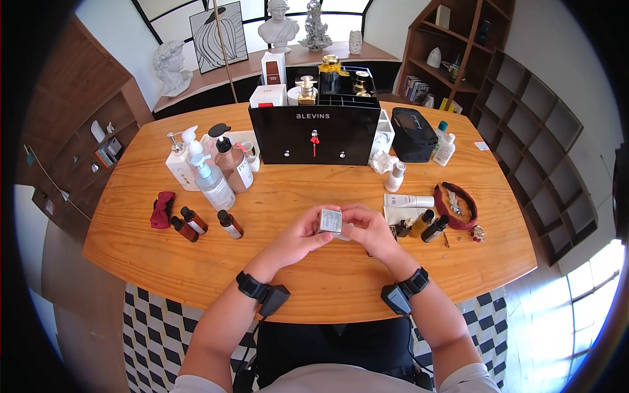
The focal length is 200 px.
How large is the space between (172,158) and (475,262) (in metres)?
0.846

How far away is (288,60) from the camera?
199.1 centimetres

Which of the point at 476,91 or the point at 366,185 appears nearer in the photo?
the point at 366,185

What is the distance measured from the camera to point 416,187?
529 millimetres

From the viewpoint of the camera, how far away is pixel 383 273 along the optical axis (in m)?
0.403

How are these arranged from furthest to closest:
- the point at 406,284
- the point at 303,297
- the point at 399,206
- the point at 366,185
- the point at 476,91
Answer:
the point at 476,91 > the point at 366,185 > the point at 399,206 > the point at 303,297 > the point at 406,284

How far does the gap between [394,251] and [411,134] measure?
1.169ft

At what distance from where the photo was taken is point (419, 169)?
1.872 ft

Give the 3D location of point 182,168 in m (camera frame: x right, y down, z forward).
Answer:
(-0.368, -0.070, 0.435)

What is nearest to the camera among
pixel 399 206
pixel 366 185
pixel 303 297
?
pixel 303 297

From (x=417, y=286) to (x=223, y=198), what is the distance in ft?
1.504

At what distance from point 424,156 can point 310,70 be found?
43.9cm

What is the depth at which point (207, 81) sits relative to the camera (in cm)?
150.7

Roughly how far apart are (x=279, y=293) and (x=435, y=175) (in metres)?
0.541

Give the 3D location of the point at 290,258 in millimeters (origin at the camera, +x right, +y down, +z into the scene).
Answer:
(-57, 113, 341)

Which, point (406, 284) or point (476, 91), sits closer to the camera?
point (406, 284)

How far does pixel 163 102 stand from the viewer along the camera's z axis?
1.405m

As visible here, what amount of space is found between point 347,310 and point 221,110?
0.903 metres

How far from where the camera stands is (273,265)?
33.5 cm

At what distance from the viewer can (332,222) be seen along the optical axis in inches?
13.37

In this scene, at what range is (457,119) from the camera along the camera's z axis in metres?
0.742

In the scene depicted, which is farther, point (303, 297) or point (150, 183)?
point (150, 183)

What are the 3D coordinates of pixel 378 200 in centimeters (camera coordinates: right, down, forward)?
(14.4, 1.3, 50.4)
